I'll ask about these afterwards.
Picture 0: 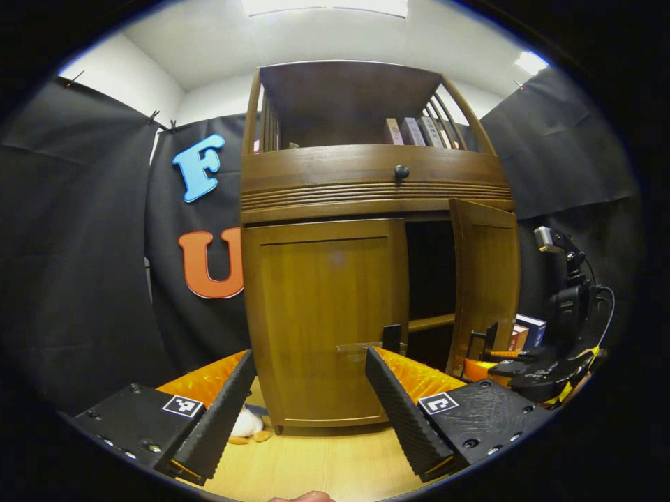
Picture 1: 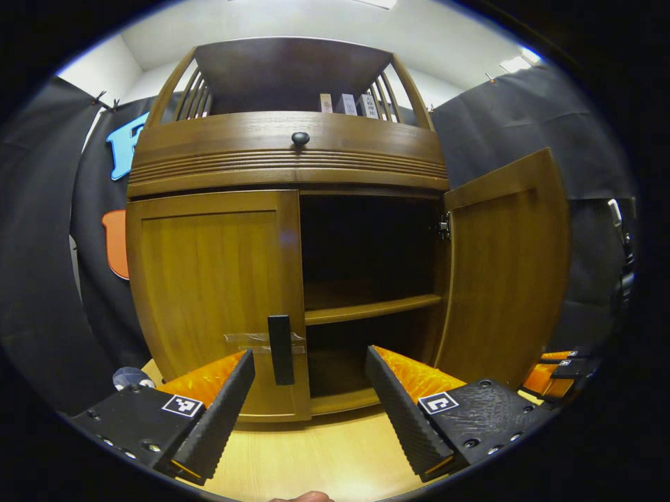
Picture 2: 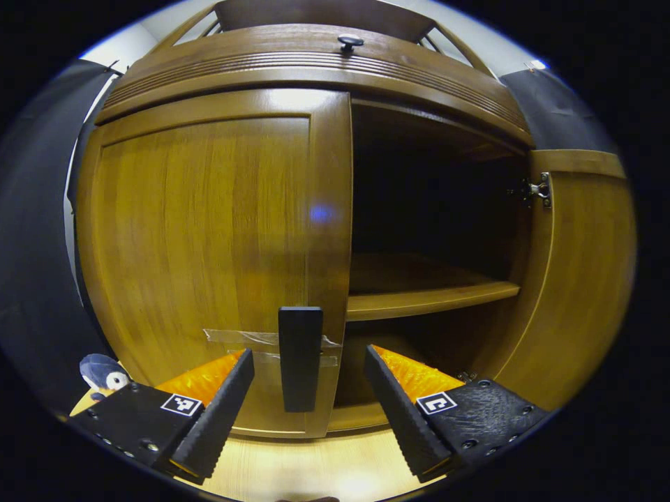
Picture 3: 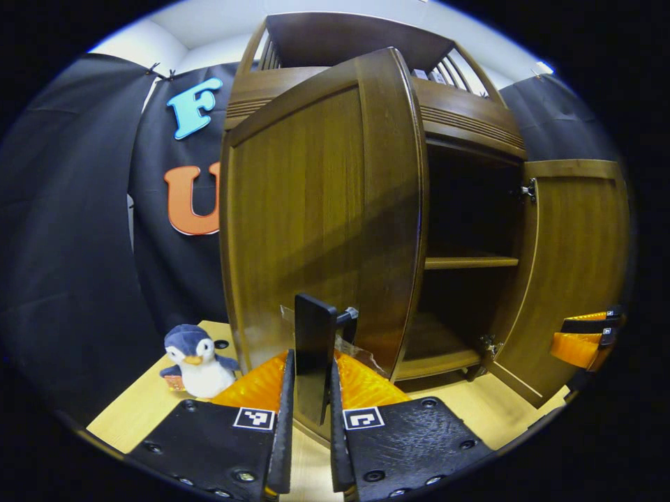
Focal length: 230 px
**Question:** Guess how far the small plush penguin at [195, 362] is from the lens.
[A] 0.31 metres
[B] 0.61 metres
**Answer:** A

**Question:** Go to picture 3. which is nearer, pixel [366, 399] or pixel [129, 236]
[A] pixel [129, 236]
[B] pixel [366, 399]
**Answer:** B

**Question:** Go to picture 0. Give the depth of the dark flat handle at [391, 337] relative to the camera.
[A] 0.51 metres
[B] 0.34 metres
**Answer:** B

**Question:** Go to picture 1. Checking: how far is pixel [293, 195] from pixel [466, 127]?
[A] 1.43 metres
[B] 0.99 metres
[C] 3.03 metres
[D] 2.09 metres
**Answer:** B

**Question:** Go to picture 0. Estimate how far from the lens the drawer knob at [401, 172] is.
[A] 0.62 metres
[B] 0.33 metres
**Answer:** B

